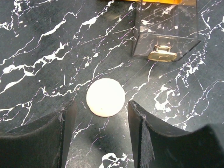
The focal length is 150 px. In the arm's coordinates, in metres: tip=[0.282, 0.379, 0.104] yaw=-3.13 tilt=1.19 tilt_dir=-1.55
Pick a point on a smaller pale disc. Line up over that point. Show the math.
Smaller pale disc: pixel (106, 97)
Spot straight below the gripper: (104, 113)
Error right in the image ≈ 0.002 m
Error up in the image ≈ 0.024 m
Image right, in the arm's axes = (cos(yaw), sin(yaw)) = (cos(-3.13), sin(-3.13)) = (-1.000, -0.012)
Image up, in the arm's axes = (-sin(yaw), cos(yaw)) = (0.012, -1.000)
Move = error right × image right + error up × image up = 0.002 × (-1.000, -0.012) + 0.024 × (0.012, -1.000) = (-0.002, -0.024) m
Target = tip + move = (0.282, 0.379) + (-0.002, -0.024) = (0.280, 0.355) m
Distance to move = √((-0.002)² + (-0.024)²) = 0.024 m
Lined up before the move (within 0.02 m)? 0.024 ≥ 0.02, so no
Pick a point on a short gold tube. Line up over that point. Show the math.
Short gold tube: pixel (161, 54)
Spot straight below the gripper: (104, 113)
Error right in the image ≈ 0.080 m
Error up in the image ≈ 0.075 m
Image right, in the arm's axes = (cos(yaw), sin(yaw)) = (cos(-3.13), sin(-3.13)) = (-1.000, -0.012)
Image up, in the arm's axes = (-sin(yaw), cos(yaw)) = (0.012, -1.000)
Move = error right × image right + error up × image up = 0.080 × (-1.000, -0.012) + 0.075 × (0.012, -1.000) = (-0.079, -0.076) m
Target = tip + move = (0.282, 0.379) + (-0.079, -0.076) = (0.203, 0.303) m
Distance to move = √((-0.079)² + (-0.076)²) = 0.110 m
Lined up before the move (within 0.02 m)? 0.110 ≥ 0.02, so no
